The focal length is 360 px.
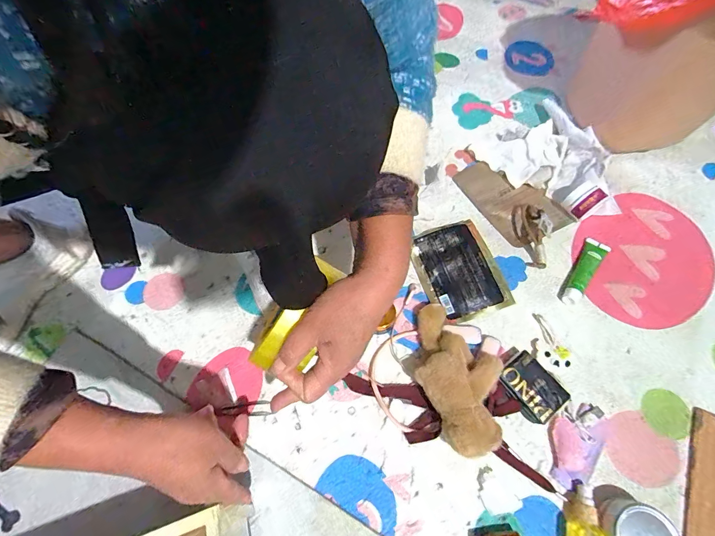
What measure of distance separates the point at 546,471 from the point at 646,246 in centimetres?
37.6

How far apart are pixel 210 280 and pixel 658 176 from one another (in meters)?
0.77

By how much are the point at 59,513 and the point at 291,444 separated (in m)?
0.28

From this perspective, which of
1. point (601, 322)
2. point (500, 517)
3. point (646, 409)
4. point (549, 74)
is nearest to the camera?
point (500, 517)

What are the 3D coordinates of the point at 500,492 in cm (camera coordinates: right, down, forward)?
(16.4, 25.8, 40.9)

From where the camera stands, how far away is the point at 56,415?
25.1 cm

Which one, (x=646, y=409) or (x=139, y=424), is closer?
(x=139, y=424)

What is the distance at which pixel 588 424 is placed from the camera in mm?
431

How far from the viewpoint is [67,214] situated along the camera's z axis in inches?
24.24

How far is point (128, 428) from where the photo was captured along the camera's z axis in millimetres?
270

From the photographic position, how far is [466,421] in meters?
0.39

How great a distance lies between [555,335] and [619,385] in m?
0.09

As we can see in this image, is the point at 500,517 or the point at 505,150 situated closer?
the point at 500,517

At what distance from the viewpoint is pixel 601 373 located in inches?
18.25

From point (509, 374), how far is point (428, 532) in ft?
0.66

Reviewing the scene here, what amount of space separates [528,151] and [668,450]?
1.500ft

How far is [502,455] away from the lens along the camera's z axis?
0.43 metres

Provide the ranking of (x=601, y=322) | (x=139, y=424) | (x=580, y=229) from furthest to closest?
1. (x=580, y=229)
2. (x=601, y=322)
3. (x=139, y=424)

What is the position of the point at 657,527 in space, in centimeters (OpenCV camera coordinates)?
(30.7, 26.6, 36.5)

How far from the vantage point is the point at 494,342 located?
481 millimetres

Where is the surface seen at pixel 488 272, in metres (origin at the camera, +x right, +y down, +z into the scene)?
(0.190, 0.007, 0.517)

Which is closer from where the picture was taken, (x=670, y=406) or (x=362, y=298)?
(x=362, y=298)

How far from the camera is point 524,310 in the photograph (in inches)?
19.72
